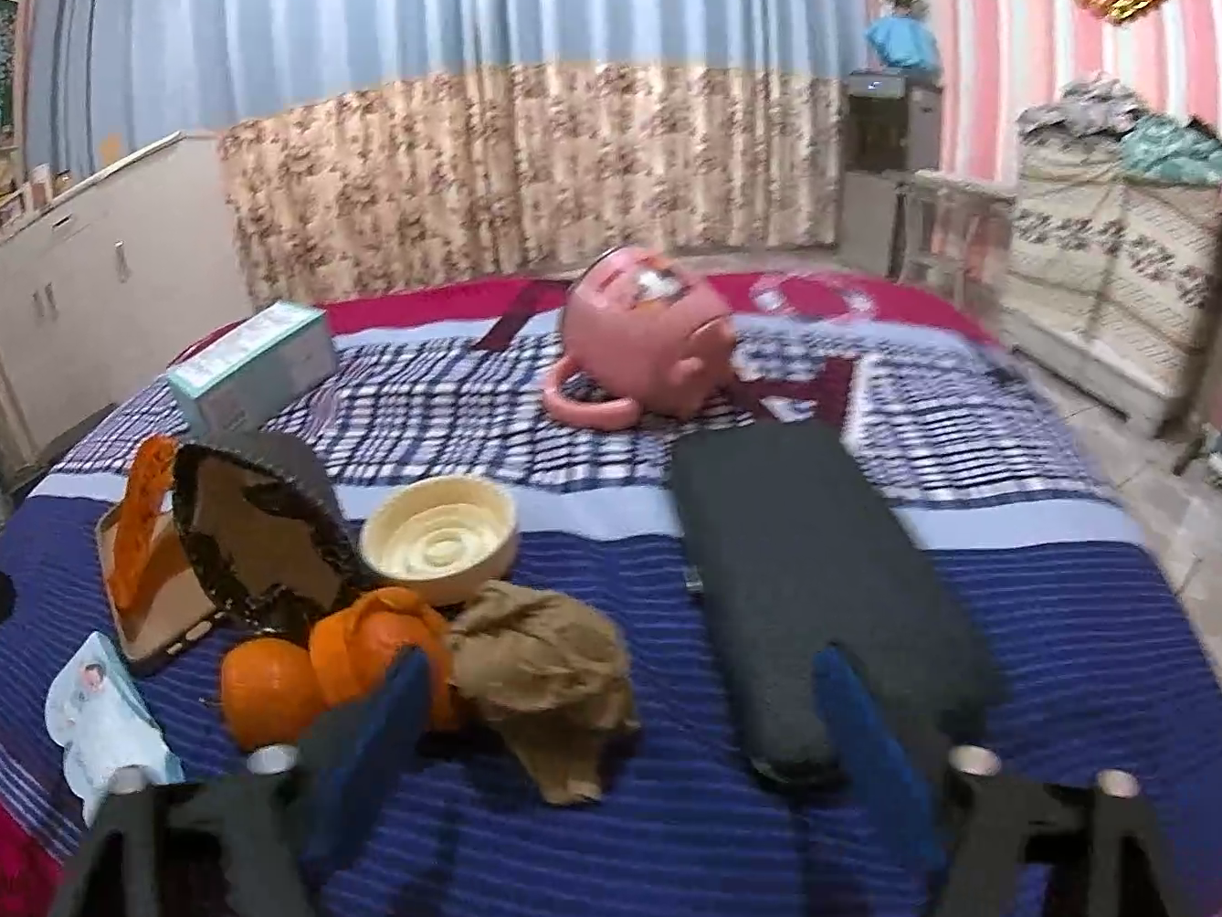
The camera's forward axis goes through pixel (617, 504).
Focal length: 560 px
Prompt: Suppose the camera sits at the origin with axes x forward, y left, z up. Where, in cm, is the pink mug?
Response: (24.8, -1.0, 7.4)

